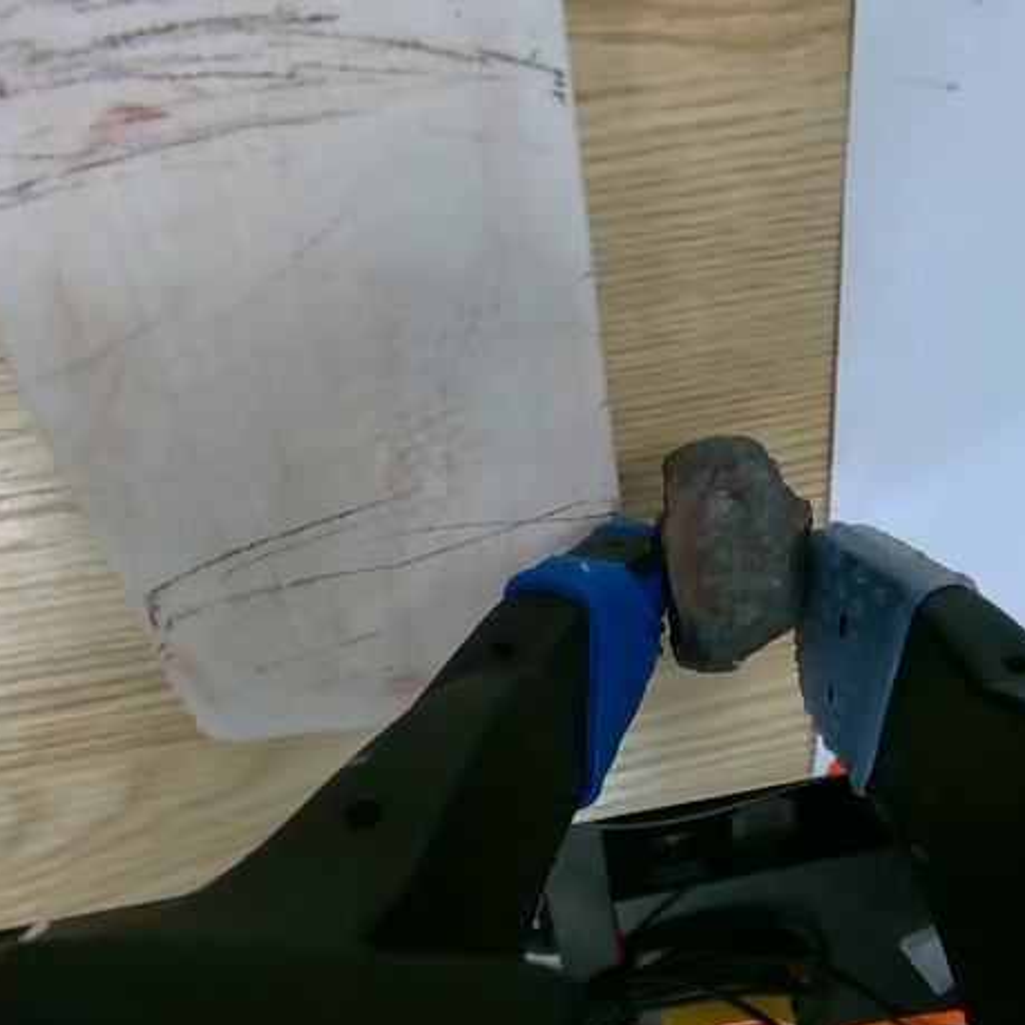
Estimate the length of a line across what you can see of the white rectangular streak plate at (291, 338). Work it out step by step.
True span: about 6.3 cm
Opposite edges: (19, 378), (596, 312)
Span in pixels = sqrt((596 - 19)^2 + (378 - 312)^2) = 581 px
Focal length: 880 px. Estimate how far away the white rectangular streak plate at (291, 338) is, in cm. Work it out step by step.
Depth = focal length * true span / span in pixels = 880 * 6.3 / 581 = 9.5 cm
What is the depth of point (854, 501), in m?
0.133
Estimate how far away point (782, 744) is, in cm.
15.9
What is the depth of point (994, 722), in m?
0.098
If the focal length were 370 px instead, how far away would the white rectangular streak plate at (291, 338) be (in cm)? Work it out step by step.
Depth = focal length * true span / span in pixels = 370 * 6.3 / 581 = 4.0 cm
